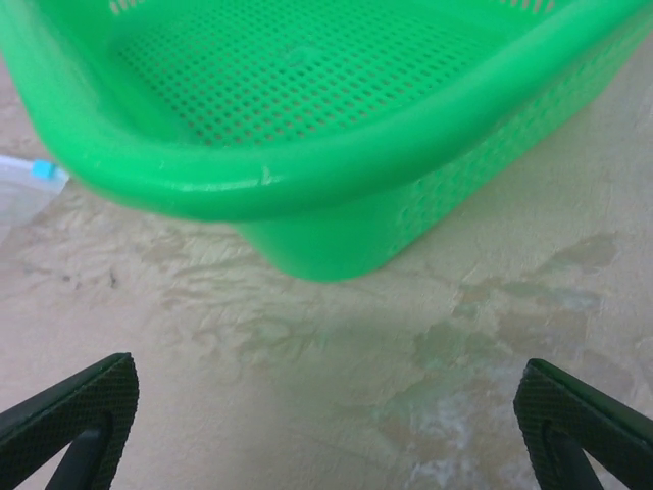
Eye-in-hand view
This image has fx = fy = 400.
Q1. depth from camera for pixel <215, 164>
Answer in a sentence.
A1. Pixel <215, 164> sits about 6.7 cm away.

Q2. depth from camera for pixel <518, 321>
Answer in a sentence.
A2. Pixel <518, 321> sits about 14.3 cm away.

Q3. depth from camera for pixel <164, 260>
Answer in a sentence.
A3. Pixel <164, 260> sits about 18.3 cm away.

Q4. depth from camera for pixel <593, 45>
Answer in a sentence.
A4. Pixel <593, 45> sits about 8.0 cm away.

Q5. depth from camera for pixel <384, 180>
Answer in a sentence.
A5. Pixel <384, 180> sits about 6.7 cm away.

